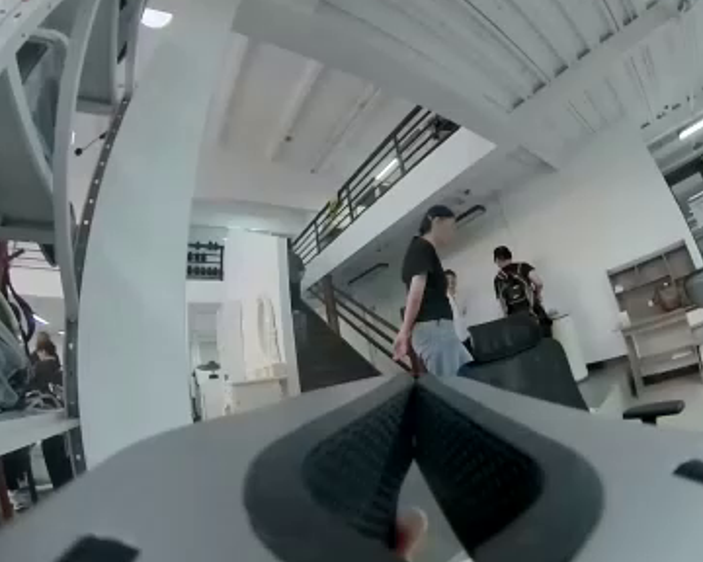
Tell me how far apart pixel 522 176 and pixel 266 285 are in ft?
11.37

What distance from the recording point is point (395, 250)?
4899 millimetres

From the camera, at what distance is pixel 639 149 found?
2.23 meters

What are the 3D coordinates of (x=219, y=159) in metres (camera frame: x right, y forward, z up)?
(-2.361, 4.807, 2.038)

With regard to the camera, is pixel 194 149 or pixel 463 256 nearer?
pixel 194 149

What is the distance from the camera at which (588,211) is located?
277.0cm

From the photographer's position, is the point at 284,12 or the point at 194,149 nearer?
the point at 194,149

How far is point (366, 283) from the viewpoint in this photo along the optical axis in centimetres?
565.0

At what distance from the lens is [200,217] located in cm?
531.3

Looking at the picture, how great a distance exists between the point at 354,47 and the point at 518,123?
174.5cm

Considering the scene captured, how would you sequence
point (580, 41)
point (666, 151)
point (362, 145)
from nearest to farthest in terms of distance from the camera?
point (580, 41) < point (666, 151) < point (362, 145)

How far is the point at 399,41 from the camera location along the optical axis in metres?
1.52

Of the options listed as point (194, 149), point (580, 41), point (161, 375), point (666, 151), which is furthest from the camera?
point (666, 151)

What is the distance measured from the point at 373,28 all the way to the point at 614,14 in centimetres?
192.2

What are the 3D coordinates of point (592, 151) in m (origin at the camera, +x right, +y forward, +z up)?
(2.971, 2.674, 1.568)

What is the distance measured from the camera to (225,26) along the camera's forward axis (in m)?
0.86

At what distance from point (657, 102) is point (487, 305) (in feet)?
11.72

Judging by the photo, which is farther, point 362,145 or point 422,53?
point 362,145

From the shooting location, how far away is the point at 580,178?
2.82 metres

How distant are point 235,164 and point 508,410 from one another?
5737 millimetres

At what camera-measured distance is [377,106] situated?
12.296 feet

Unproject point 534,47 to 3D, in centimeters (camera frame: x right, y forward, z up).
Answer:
(132.2, 152.1, 175.6)

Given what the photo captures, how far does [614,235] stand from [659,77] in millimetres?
1948
